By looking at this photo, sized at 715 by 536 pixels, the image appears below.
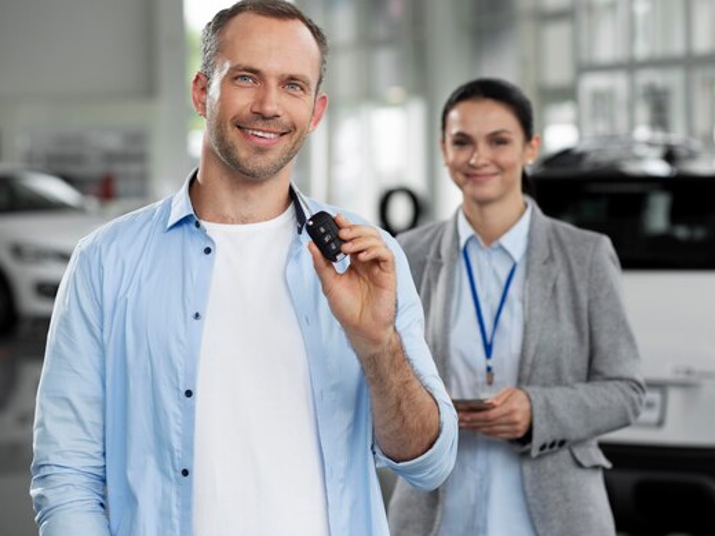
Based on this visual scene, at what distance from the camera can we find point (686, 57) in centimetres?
1804

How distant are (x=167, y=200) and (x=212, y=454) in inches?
17.3

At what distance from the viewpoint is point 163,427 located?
2.31 metres

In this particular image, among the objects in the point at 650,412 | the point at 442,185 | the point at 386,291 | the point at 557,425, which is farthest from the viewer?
the point at 442,185

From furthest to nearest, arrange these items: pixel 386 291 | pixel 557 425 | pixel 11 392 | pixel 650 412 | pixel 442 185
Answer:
pixel 442 185 > pixel 11 392 > pixel 650 412 > pixel 557 425 > pixel 386 291

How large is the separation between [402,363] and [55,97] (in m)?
30.5

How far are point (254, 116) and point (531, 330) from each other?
4.08 feet

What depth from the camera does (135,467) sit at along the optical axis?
7.65 feet

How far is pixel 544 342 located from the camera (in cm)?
337

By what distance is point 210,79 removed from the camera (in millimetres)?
2403

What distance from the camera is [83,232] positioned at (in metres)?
14.1

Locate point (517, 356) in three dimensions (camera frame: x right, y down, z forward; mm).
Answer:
(355, 196, 3424)

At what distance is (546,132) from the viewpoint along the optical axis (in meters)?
21.6

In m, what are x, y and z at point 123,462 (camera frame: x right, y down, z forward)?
(-0.36, 0.30, 2.36)

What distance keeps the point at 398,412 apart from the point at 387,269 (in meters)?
0.22

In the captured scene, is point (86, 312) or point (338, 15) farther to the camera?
point (338, 15)

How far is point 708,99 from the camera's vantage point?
17.7 m

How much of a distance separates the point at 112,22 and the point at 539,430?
29651 mm

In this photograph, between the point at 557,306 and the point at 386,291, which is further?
the point at 557,306

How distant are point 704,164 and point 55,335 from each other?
11.7 feet

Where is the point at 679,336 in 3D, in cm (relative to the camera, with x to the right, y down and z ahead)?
(105, 22, 501)

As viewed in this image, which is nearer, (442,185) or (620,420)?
(620,420)

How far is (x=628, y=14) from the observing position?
1894cm
